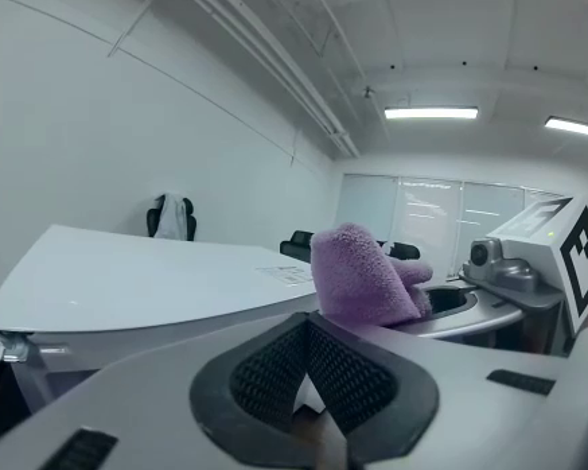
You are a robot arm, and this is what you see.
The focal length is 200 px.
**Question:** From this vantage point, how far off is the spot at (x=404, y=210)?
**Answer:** About 11 feet from the camera.

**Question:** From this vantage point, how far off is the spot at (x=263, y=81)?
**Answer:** About 7 feet from the camera.

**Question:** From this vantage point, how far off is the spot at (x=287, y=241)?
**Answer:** About 7 feet from the camera.

